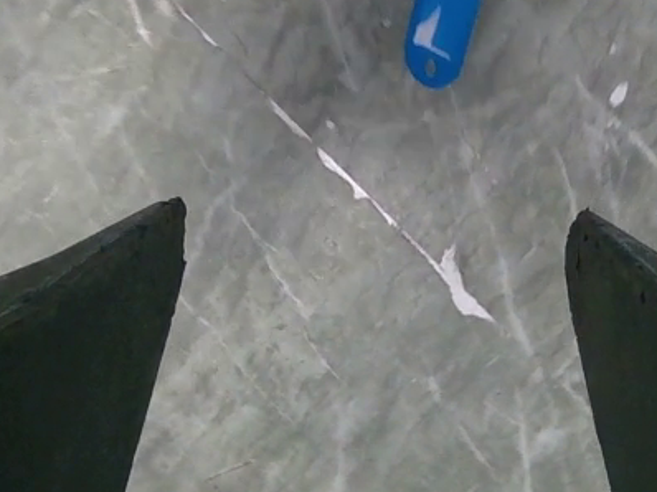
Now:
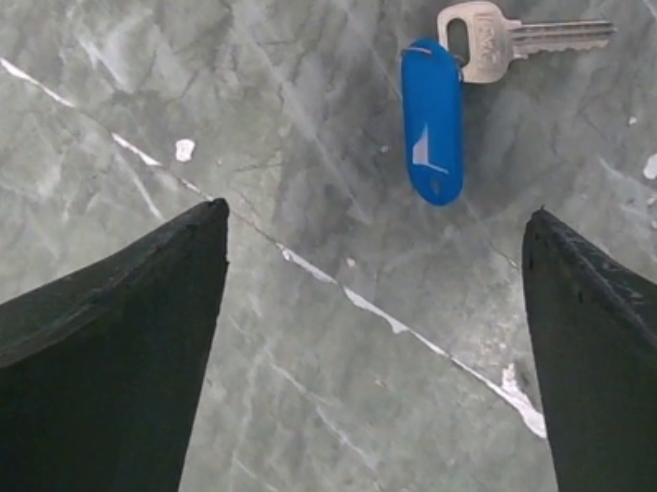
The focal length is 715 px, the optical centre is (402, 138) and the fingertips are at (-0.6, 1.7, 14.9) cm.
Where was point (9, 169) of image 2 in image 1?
out of view
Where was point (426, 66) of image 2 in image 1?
out of view
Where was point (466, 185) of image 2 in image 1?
[460, 75]
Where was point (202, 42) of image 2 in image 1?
out of view
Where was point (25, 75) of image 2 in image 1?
out of view
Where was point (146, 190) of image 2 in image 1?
[138, 10]
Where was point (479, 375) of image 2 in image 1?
[423, 251]
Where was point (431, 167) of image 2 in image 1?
[432, 51]
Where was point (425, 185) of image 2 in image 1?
[419, 66]
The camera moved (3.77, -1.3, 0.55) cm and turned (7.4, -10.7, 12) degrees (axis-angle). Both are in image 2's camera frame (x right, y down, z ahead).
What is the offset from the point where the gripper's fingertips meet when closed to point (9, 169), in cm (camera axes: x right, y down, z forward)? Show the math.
Match in image 1: out of view, so can't triangulate
Depth ≈ 21.7 cm
Right of the camera ≈ -12.1 cm
Down from the camera ≈ 1.0 cm
Offset = (right, down, depth) - fingertips = (-12.1, 1.0, 21.7) - (-0.6, 1.7, 14.9) = (-11.5, -0.7, 6.8) cm
Between the fingers? no
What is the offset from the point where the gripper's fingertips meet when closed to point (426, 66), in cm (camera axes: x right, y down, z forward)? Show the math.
Match in image 1: out of view, so can't triangulate
Depth ≈ 19.7 cm
Right of the camera = (x - centre x) · depth / focal length = (426 - 402) · 19.7 / 715 = 0.7 cm
Down from the camera = (y - centre y) · depth / focal length = (66 - 138) · 19.7 / 715 = -2.0 cm
Offset = (right, down, depth) - fingertips = (0.7, -2.0, 19.7) - (-0.6, 1.7, 14.9) = (1.3, -3.7, 4.8) cm
Between the fingers? no
